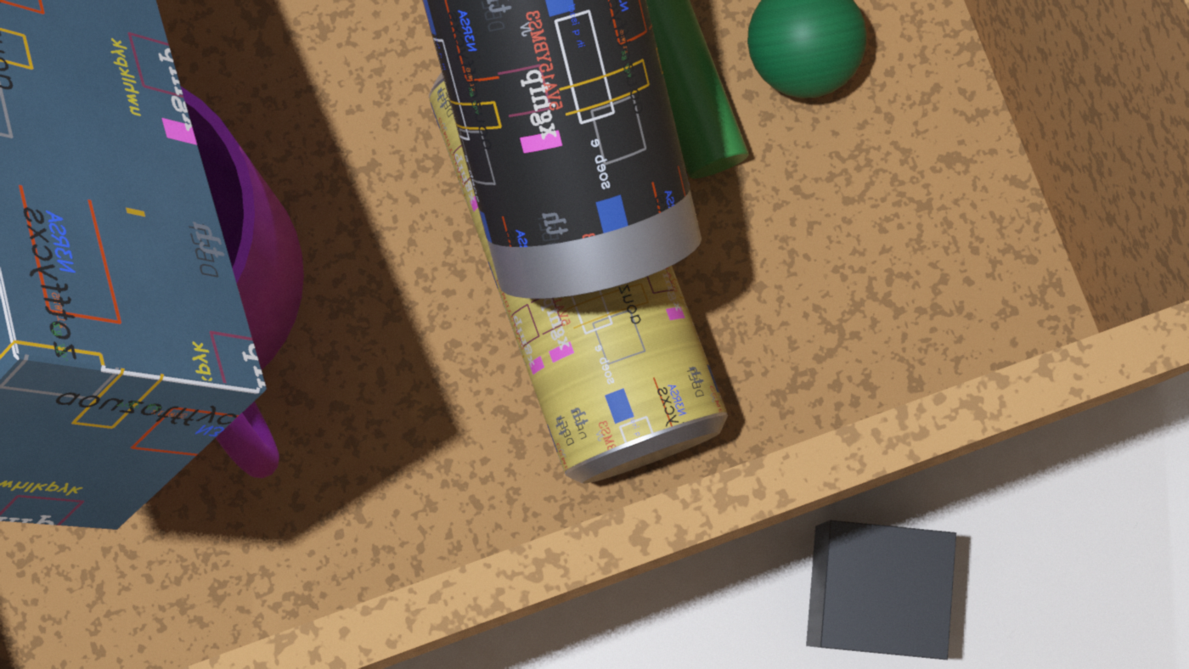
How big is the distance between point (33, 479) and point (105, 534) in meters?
0.179

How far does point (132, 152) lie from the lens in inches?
18.23

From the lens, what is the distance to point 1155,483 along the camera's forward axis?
629 millimetres

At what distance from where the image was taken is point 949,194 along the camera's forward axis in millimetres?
640

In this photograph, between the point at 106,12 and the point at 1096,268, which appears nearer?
the point at 106,12

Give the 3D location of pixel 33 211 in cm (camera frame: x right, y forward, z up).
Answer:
(-12.3, 43.0, 2.7)

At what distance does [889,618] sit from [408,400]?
6.57 inches

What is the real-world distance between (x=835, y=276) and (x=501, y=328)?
109 millimetres

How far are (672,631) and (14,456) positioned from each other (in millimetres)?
250

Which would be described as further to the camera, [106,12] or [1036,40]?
[1036,40]

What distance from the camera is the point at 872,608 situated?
0.585m

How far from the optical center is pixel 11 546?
62.1 cm

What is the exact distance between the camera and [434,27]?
524 millimetres

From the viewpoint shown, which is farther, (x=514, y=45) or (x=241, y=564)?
(x=241, y=564)

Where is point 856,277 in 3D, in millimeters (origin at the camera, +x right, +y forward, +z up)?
(85, 635, 19)

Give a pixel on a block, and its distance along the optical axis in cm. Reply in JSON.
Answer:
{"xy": [881, 589], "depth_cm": 58.6}

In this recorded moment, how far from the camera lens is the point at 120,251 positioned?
1.447ft

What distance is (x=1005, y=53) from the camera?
0.627 m
